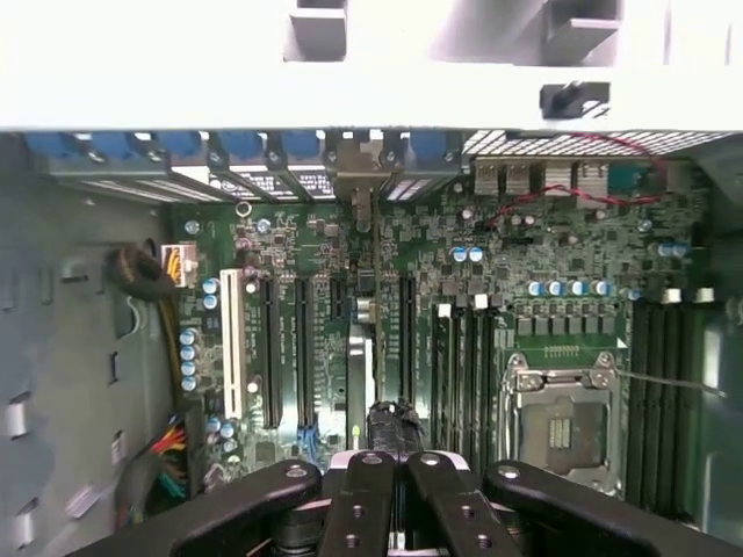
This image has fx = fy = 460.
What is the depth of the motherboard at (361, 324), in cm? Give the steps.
True size ≈ 27.4 cm
Endpoints: (180, 322), (631, 327)
Apparent size = √((631 − 180)² + (327 − 322)²) = 451 px
Distance = focal length × true size / apparent size = 460 × 27.4 / 451 = 27.9 cm
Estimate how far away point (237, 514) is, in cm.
8.5
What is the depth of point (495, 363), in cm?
27.8
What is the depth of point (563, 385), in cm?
27.7
